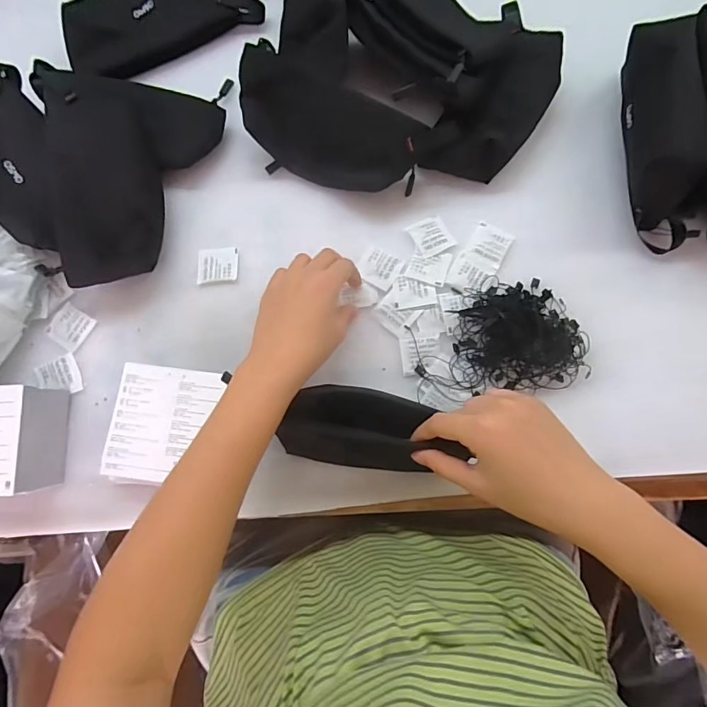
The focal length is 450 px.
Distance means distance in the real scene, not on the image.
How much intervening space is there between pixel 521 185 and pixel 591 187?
72 millimetres

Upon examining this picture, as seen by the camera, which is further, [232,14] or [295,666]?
[232,14]

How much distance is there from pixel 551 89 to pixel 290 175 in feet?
0.934

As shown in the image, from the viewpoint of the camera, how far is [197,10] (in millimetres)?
509

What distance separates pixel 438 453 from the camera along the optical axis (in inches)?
13.18

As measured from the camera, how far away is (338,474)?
0.419 m

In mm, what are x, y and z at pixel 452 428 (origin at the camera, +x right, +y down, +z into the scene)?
(69, 52, 312)

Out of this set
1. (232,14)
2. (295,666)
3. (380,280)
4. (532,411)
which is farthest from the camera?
(232,14)

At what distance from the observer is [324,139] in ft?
1.452

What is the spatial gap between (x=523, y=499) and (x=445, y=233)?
0.915 ft

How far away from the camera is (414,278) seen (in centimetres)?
44.9

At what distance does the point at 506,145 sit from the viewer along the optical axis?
1.472 feet

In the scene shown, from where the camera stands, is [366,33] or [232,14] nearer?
[366,33]

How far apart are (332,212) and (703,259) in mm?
374

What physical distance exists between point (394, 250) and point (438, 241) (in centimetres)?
4.6

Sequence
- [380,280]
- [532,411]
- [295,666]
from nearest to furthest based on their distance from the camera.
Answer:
[532,411]
[295,666]
[380,280]

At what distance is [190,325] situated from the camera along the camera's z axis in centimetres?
45.6

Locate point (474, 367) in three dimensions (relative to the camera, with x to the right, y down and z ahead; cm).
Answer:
(11.4, 1.3, 42.0)

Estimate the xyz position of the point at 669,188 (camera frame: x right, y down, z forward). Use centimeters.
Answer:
(29.6, -15.4, 42.0)

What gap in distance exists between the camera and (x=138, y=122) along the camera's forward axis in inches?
17.97

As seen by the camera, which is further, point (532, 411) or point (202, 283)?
point (202, 283)

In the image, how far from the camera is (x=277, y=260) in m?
0.460

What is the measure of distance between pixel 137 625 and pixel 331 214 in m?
0.383
